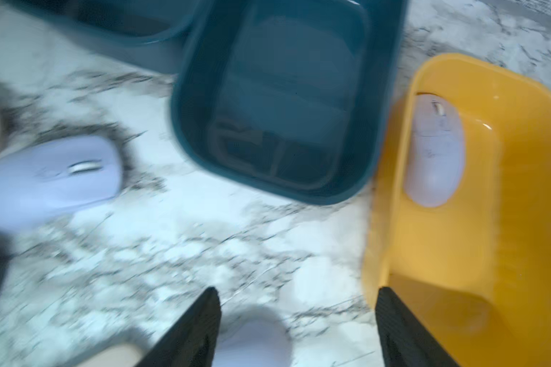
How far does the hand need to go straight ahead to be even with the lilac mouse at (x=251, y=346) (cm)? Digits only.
6.3

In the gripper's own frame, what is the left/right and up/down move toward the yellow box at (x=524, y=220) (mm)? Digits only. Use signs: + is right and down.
[217, 60]

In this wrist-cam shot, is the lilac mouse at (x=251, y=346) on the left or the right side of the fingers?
left

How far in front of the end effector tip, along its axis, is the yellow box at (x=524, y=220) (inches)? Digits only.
5.1

